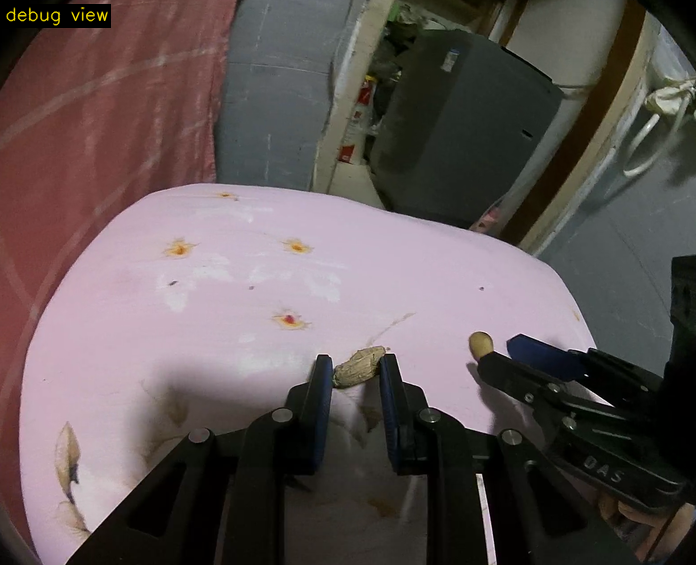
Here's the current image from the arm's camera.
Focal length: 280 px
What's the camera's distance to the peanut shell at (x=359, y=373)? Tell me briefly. 4.4 inches.
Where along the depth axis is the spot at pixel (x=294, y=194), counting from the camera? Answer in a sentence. The camera is 7.7 inches from the spot at pixel (x=294, y=194).
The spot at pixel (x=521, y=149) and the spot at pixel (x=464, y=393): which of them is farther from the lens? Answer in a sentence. The spot at pixel (x=521, y=149) is further away.
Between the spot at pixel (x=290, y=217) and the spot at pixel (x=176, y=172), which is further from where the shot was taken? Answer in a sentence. The spot at pixel (x=176, y=172) lies farther out.
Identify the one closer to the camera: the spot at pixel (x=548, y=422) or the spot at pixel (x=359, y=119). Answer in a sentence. The spot at pixel (x=548, y=422) is closest.
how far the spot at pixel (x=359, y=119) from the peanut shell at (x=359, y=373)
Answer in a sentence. I'd say 56.0 inches.
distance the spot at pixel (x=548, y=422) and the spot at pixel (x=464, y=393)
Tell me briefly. About 2.0 inches, straight-line.
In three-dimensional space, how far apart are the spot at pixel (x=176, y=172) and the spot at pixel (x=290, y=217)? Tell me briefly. About 8.9 inches apart.
